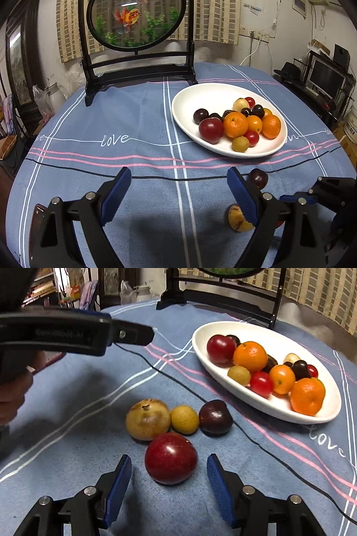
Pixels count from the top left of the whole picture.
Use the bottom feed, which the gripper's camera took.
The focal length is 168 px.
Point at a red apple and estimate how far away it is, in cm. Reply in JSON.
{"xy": [171, 457], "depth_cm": 10.8}
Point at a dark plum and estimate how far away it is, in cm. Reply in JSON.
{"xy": [215, 417], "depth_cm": 14.5}
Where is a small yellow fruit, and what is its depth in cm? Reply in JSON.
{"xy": [184, 418], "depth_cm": 14.7}
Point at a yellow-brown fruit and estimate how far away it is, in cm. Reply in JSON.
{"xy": [147, 418], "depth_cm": 13.4}
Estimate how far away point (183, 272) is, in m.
0.87
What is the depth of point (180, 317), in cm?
37.4
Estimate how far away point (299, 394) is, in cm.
14.6
